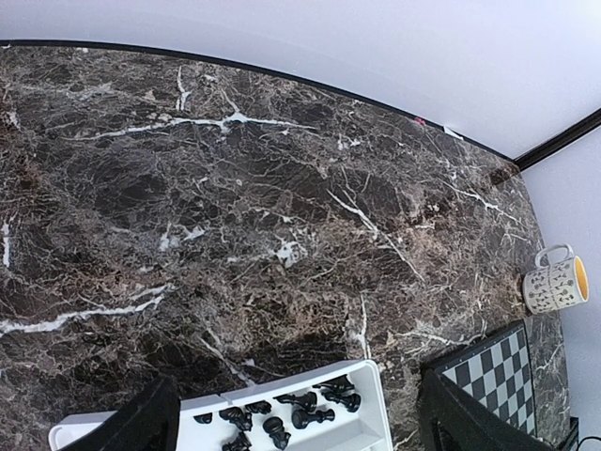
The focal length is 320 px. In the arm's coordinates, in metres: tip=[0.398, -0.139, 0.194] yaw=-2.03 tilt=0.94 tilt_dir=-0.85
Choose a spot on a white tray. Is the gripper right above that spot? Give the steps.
White tray: at (360, 431)
Going straight down, the gripper lands at: (199, 374)
Gap right in the image ≈ 0.154 m
Gap up in the image ≈ -0.062 m
Image right, in the arm's axes = (cos(yaw), sin(yaw)) = (cos(-2.03), sin(-2.03)) = (-0.443, -0.896)
Image up, in the arm's axes = (-sin(yaw), cos(yaw)) = (0.896, -0.443)
Move = gap right * image right + gap up * image up = 0.154 * (-0.443, -0.896) + (-0.062) * (0.896, -0.443) = (-0.124, -0.111) m
Target = tip + move = (0.398, -0.139) + (-0.124, -0.111) = (0.274, -0.250) m
Length of the move = sqrt((-0.124)^2 + (-0.111)^2) = 0.166 m
Lined up (within 0.02 m)? 0.166 >= 0.02, so no
